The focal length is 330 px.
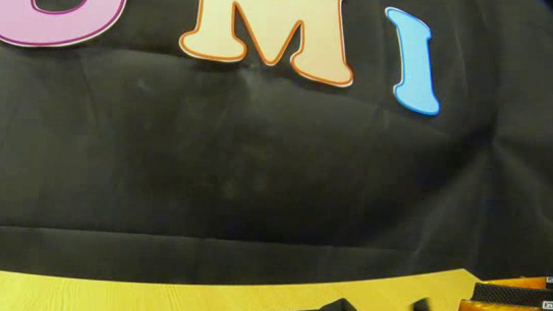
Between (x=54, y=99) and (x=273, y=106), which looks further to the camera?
(x=273, y=106)

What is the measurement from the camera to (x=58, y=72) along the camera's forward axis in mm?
384

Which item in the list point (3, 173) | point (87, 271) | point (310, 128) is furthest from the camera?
point (310, 128)

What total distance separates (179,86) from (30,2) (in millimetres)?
296

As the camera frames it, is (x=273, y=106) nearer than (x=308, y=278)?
Yes

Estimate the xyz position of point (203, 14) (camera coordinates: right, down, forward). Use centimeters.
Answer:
(-9.3, -26.6, 48.3)

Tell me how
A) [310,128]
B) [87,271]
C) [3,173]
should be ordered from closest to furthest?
[3,173]
[87,271]
[310,128]

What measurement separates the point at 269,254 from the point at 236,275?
0.078 meters

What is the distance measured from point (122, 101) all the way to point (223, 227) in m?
0.293

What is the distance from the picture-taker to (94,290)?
25.6 cm

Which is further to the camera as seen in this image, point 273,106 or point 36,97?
point 273,106

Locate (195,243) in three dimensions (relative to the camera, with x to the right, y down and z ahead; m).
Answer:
(-0.136, 0.172, 0.522)

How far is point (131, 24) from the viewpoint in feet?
1.409

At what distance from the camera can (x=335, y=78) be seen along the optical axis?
0.620m

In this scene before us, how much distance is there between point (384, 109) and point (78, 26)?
0.600 metres

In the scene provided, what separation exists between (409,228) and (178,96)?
672 mm

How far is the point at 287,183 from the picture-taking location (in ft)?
1.949

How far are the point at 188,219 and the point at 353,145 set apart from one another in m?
0.368

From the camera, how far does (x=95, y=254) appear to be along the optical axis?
43.6 centimetres

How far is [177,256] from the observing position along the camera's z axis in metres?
0.509

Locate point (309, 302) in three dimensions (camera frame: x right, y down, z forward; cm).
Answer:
(5.6, 20.2, 37.5)

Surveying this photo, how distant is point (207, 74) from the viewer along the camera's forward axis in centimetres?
50.0

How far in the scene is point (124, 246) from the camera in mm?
460
